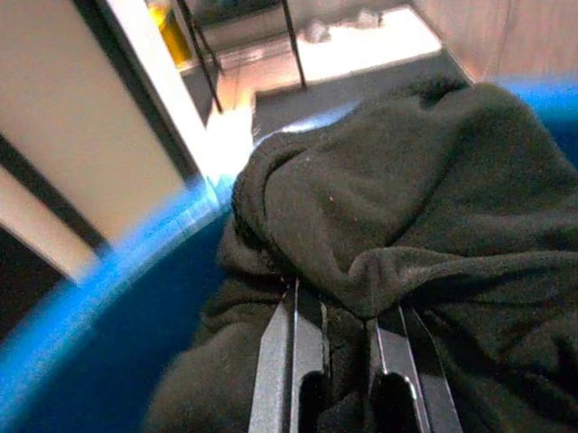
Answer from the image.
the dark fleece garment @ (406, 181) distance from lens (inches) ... 3.8
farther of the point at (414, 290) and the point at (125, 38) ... point at (125, 38)
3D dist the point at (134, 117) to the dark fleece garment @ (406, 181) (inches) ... 31.7
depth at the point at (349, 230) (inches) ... 3.6
